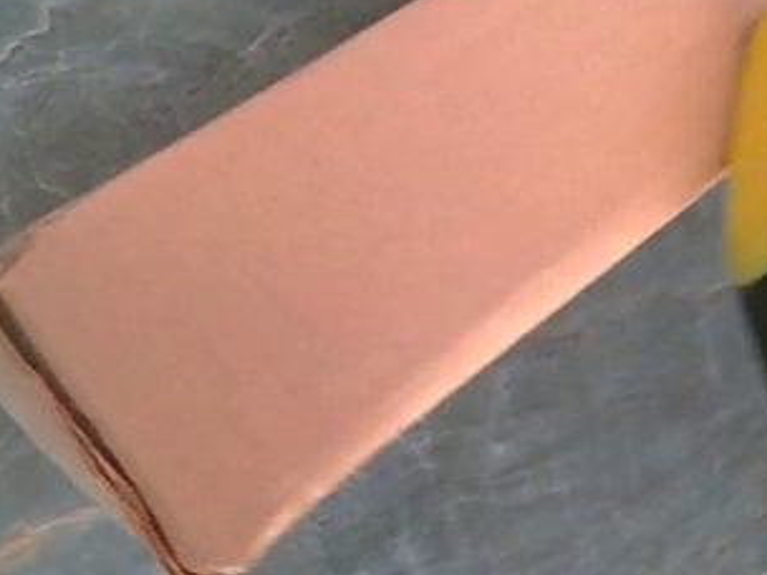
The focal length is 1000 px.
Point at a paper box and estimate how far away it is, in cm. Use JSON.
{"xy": [233, 321], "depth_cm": 10.7}
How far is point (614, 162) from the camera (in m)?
0.128
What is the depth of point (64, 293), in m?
0.099
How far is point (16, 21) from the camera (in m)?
0.186
